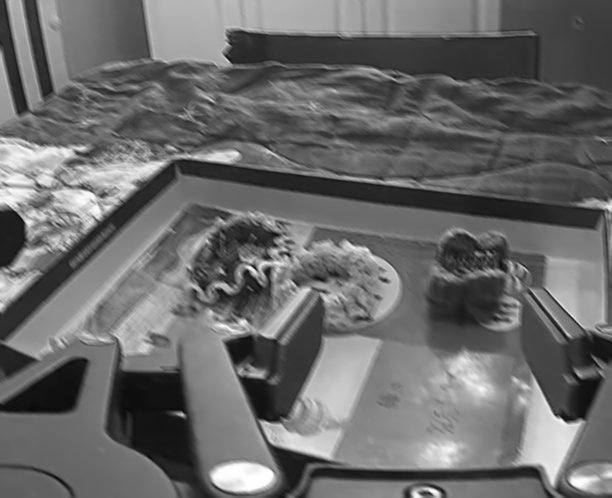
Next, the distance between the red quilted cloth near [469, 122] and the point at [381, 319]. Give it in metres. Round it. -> 0.28
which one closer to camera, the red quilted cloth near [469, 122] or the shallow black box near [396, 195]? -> shallow black box
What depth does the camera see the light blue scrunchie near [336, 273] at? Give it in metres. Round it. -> 0.38
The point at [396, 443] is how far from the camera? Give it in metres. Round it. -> 0.28
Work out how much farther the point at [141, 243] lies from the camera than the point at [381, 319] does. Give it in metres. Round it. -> 0.08
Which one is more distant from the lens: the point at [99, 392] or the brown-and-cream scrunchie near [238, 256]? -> brown-and-cream scrunchie near [238, 256]
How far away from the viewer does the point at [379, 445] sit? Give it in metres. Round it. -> 0.28
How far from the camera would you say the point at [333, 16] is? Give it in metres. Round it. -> 1.86
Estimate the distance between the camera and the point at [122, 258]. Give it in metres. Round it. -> 0.41
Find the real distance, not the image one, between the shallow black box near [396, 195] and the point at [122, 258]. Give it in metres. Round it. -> 0.19
